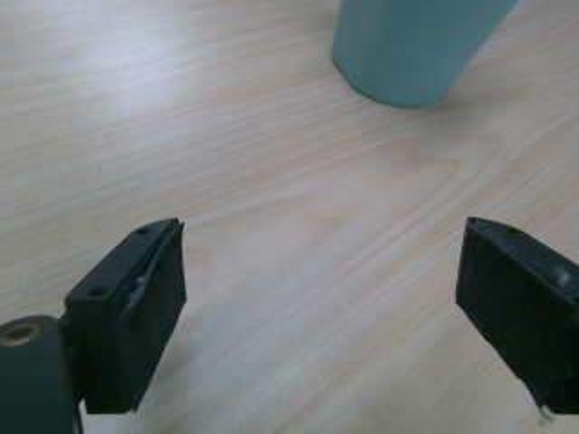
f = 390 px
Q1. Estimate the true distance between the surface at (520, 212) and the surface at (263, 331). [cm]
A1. I get 13.8 centimeters.

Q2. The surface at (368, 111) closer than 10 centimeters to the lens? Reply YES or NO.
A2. NO

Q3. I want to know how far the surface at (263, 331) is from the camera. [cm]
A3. Its depth is about 13.0 centimeters.

